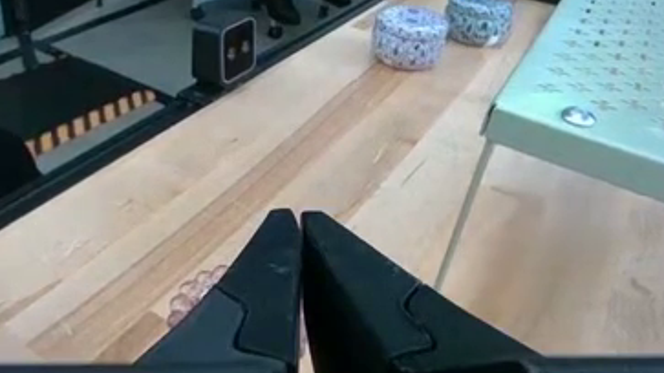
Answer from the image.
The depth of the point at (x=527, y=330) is 300 mm.
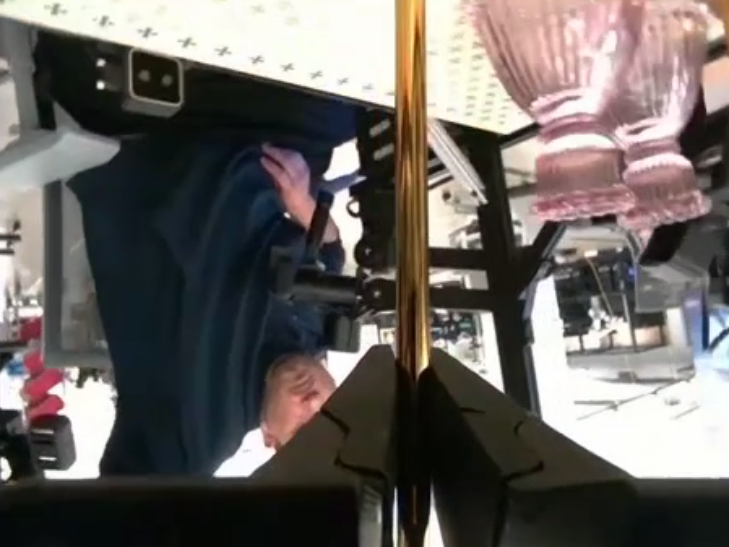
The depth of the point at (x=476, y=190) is 700 mm.
